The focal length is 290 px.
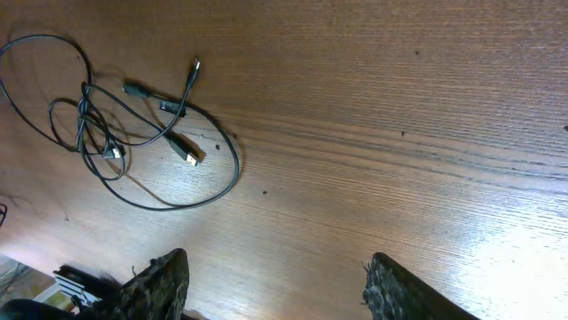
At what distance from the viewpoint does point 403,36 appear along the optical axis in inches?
7.74

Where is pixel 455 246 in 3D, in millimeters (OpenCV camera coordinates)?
(146, 73, 240)

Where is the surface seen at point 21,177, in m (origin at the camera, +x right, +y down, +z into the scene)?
(-0.464, 0.032, 0.510)

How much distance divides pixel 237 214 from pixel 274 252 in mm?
60

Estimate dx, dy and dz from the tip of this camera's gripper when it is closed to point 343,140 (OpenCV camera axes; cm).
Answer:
(5.2, -5.1, 14.9)

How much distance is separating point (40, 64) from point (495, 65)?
1.600 feet

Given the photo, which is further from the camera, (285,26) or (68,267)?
(68,267)

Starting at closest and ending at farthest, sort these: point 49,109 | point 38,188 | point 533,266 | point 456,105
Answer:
point 456,105 → point 533,266 → point 49,109 → point 38,188

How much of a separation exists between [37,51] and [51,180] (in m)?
0.219

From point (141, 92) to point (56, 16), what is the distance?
5.43 inches

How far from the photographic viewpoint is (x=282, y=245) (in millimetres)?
318

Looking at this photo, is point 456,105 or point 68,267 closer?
point 456,105

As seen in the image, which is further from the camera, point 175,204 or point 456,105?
point 175,204

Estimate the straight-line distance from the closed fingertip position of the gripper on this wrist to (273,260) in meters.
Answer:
0.253

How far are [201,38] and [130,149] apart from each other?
0.183 metres

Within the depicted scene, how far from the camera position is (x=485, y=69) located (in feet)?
0.609

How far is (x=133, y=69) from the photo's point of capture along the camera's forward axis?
1.005ft

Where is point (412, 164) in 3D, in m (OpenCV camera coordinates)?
(0.104, 0.004, 0.228)

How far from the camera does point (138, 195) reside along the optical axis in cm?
38.9

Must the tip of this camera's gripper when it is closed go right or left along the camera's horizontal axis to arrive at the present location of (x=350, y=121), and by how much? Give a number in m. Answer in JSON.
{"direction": "right", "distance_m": 0.056}

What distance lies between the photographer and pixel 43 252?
0.601 metres

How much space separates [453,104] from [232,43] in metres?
0.182

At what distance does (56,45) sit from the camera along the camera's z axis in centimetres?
34.0

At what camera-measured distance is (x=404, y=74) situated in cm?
20.6

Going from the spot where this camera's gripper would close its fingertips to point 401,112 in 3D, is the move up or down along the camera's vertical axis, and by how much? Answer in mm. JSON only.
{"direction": "up", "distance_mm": 70}

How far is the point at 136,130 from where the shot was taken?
1.119 feet

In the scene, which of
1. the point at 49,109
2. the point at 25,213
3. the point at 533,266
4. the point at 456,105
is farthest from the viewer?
the point at 25,213
